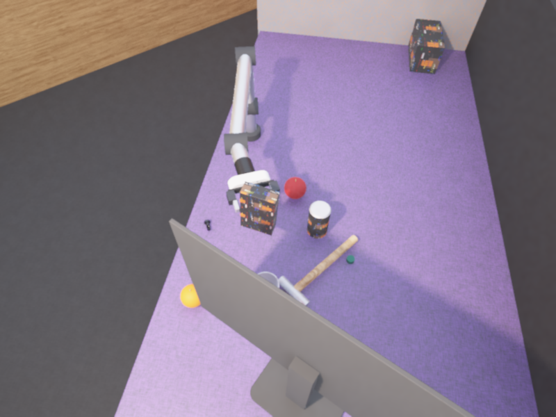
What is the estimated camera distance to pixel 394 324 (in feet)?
3.586

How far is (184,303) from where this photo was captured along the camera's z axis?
1.082 m

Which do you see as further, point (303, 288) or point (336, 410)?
point (303, 288)

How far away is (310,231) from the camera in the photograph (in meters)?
1.239

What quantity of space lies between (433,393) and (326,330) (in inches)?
6.37

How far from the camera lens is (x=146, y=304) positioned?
2111mm

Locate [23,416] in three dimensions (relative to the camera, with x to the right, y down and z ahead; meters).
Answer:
(-1.163, 0.953, 1.786)

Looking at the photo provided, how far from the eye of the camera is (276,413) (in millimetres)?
948

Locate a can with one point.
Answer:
(318, 219)

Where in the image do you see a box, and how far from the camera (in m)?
[258,208], 0.976 m

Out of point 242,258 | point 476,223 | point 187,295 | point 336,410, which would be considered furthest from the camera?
point 476,223

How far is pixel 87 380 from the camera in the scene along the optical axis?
6.168 feet

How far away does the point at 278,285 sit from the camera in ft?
3.432

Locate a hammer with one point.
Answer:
(315,272)

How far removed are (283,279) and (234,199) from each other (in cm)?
29.4

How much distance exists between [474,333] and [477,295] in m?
0.119

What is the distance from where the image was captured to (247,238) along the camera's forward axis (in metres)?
1.257

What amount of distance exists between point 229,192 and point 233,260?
42.0 cm

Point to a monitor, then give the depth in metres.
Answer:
[305, 343], 0.685 metres

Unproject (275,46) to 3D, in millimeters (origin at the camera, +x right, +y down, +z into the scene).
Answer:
(-12, -796, 1921)

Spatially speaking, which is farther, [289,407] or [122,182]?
[122,182]
